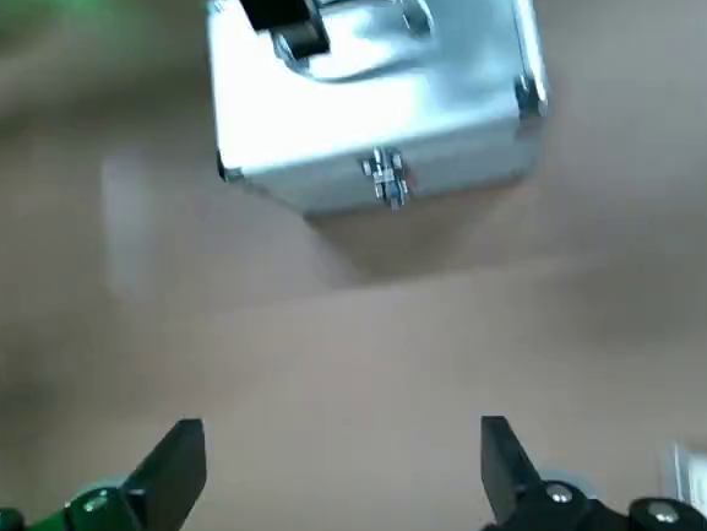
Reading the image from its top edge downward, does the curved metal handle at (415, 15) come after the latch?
no
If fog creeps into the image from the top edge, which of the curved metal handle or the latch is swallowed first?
the curved metal handle
